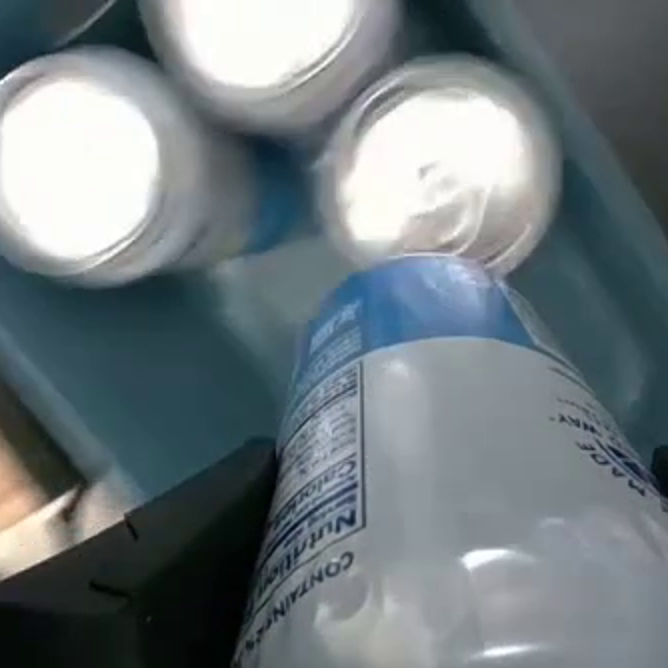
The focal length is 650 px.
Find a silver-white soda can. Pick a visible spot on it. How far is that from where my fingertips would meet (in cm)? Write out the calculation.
Where the fingertips would meet: at (470, 479), depth ≈ 11.0 cm
Silver-white soda can: at (277, 59), depth ≈ 15.2 cm
Ahead = object depth - fingertip depth = 15.2 - 11.0 = 4.2 cm
Right of the fingertips ≈ -4.1 cm
Down from the fingertips ≈ -9.1 cm
Total distance = √(ahead² + right² + down²) = √(4.2² + (-4.1)² + (-9.1)²) = 10.8 cm
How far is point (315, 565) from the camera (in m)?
0.072
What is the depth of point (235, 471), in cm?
9.1
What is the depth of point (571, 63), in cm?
26.9
